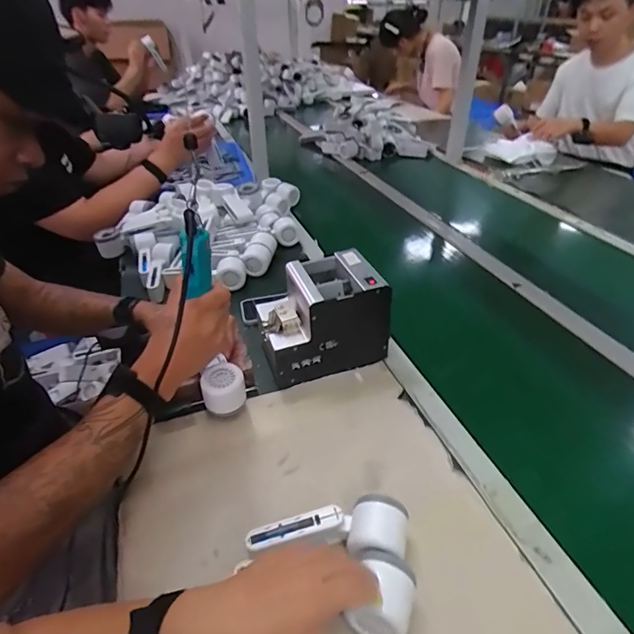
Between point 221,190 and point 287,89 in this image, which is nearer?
point 221,190

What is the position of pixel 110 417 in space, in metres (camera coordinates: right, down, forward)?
(-0.222, 0.108, 0.472)

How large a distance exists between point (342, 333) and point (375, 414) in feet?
0.403

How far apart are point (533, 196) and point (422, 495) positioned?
3.278 ft

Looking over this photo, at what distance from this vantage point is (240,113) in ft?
6.195

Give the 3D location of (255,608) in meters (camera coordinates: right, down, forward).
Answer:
(-0.044, 0.209, 0.314)

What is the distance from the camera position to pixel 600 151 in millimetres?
1474

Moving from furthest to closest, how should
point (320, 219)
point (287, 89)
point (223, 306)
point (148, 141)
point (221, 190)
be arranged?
point (287, 89)
point (320, 219)
point (148, 141)
point (221, 190)
point (223, 306)

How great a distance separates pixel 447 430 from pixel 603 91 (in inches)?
57.70

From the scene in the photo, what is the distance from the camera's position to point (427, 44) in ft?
6.524

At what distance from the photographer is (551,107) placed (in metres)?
1.591

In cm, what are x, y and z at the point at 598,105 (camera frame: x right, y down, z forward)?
(94.8, -71.4, 147.8)

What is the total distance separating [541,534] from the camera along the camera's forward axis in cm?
47.7

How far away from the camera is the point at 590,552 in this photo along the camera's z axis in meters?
0.471

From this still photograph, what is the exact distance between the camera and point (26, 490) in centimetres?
40.5

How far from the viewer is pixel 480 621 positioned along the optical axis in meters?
0.416

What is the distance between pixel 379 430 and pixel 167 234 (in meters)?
0.619

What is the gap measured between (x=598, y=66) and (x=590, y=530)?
154.8 cm

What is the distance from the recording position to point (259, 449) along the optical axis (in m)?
0.569

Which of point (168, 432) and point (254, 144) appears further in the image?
point (254, 144)

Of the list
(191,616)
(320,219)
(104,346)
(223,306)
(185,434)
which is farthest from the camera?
(320,219)

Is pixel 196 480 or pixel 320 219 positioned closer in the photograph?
pixel 196 480

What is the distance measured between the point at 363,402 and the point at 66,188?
104.1cm
